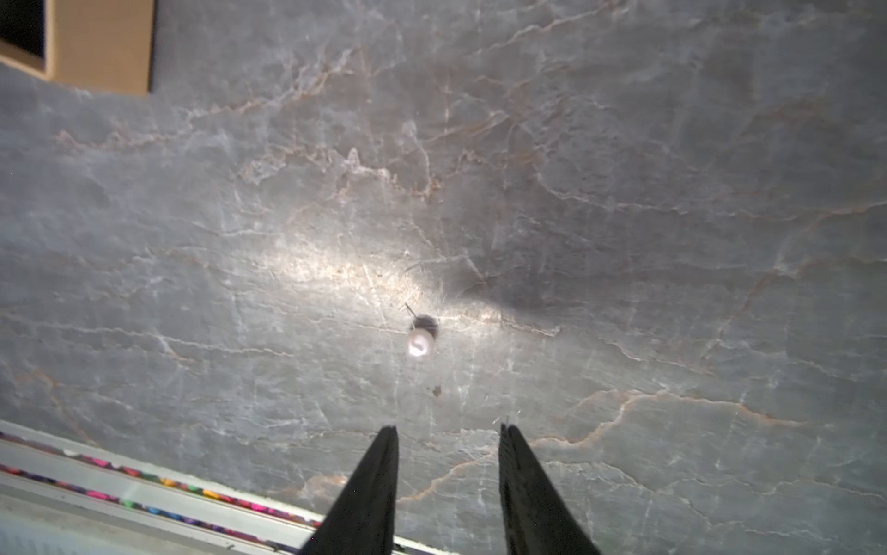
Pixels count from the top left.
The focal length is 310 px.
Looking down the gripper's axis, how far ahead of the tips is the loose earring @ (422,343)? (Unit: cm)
Approximately 4.6 centimeters.
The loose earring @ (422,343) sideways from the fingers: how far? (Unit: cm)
Left 1.1 centimeters.
